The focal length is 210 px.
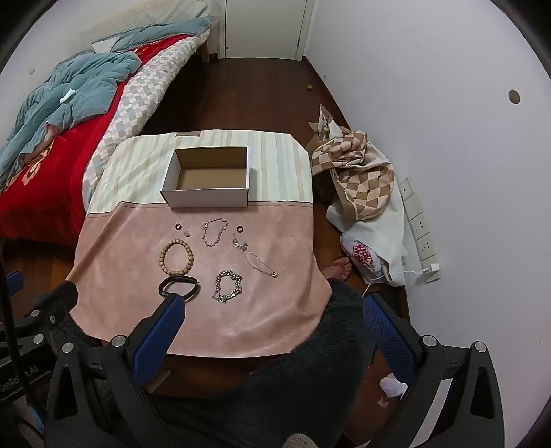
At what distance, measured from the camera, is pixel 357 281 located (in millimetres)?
852

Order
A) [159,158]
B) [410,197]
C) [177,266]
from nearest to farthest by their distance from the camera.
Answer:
[177,266], [159,158], [410,197]

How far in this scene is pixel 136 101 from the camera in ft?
1.894

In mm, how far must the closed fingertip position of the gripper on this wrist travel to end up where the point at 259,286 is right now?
269

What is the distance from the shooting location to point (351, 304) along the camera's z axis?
37.8 cm

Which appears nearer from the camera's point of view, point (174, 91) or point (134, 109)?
point (134, 109)

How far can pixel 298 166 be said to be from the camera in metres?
0.511

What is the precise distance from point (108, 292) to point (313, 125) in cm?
109.1

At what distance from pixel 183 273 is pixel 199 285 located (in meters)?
0.039

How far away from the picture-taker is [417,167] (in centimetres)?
68.3

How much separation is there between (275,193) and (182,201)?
0.208 meters

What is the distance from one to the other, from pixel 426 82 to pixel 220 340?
1.048 metres

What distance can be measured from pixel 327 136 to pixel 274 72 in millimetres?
1260

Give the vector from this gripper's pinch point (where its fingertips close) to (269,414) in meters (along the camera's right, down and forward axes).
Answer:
(-0.009, 0.232, 0.102)

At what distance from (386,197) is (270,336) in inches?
26.73

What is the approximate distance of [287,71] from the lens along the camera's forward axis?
162.5 centimetres

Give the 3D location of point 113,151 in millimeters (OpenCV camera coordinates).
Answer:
(-505, -260, 486)

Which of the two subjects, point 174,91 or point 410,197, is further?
point 174,91

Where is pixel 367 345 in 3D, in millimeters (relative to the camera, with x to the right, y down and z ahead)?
(155, 187, 297)

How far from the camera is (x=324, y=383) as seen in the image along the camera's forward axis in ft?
0.839

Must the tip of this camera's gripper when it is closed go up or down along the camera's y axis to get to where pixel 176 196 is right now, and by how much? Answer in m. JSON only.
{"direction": "up", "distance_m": 0.112}

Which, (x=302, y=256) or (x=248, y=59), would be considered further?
(x=248, y=59)

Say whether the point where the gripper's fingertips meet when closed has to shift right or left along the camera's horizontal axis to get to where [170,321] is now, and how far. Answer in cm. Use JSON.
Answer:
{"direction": "left", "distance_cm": 5.2}

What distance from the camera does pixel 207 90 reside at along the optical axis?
1.362 meters

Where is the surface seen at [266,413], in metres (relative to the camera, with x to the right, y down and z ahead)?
(-0.013, 0.268, 0.234)

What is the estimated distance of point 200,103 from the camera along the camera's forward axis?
1.277 metres

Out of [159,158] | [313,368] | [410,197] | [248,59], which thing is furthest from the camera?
[248,59]
